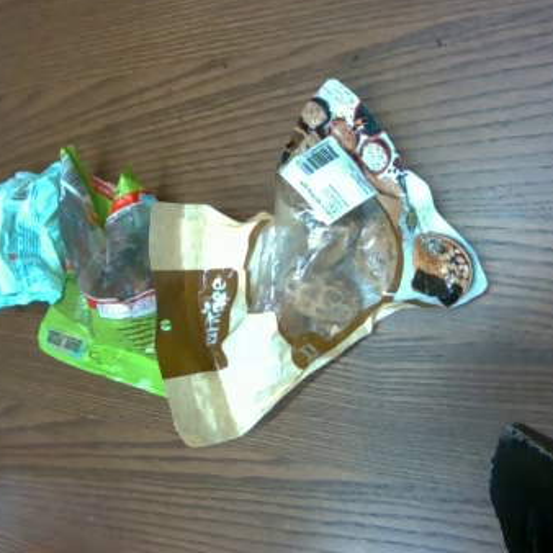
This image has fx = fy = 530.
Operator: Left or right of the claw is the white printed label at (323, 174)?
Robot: right
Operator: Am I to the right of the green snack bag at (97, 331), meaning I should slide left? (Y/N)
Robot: Y
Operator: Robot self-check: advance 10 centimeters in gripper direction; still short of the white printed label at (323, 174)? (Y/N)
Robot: Y
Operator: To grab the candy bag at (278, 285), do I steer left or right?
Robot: right
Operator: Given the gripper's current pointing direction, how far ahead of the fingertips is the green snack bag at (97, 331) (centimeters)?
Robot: roughly 26.1 centimeters
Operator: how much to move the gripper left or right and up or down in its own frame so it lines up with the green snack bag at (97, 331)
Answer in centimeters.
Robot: 10.1 centimeters to the left and 14.2 centimeters down
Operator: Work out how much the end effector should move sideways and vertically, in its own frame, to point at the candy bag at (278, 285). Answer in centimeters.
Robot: 2.7 centimeters to the right and 8.2 centimeters down
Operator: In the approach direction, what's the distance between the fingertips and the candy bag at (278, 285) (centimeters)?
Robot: roughly 22.0 centimeters
